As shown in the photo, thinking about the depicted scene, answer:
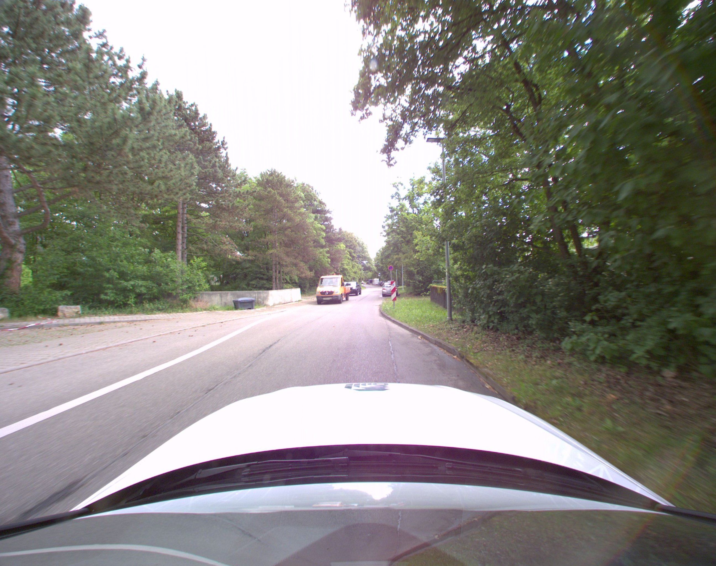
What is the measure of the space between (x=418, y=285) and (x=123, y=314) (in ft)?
62.6

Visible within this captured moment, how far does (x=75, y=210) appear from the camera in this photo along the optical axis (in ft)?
53.6

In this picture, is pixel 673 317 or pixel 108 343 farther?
pixel 108 343

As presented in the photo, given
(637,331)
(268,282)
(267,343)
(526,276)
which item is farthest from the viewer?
(268,282)

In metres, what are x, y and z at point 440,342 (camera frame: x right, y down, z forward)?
(1.80, 1.40, 6.24)

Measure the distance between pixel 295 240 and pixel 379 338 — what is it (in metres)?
18.9

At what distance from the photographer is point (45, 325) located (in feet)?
31.9

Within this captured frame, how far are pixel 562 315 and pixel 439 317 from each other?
5317mm

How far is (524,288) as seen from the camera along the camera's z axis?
5.48 meters

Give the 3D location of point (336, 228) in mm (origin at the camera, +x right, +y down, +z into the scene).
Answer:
(-3806, -7636, 39109)

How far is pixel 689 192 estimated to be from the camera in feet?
6.38

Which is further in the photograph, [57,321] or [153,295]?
[153,295]

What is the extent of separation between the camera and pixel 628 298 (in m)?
4.11

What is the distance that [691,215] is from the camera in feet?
6.94

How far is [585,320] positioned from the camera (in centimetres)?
490

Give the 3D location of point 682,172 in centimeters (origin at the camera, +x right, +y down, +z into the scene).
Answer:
(248, -83, 207)

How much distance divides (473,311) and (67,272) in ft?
64.0

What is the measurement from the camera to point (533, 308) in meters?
5.37

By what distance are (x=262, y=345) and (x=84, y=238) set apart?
16.8 m

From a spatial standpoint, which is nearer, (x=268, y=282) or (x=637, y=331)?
(x=637, y=331)

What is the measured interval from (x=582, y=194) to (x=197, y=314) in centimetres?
1564

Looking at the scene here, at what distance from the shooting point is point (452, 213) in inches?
321

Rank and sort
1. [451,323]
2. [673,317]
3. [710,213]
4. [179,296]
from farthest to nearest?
[179,296] > [451,323] > [673,317] > [710,213]
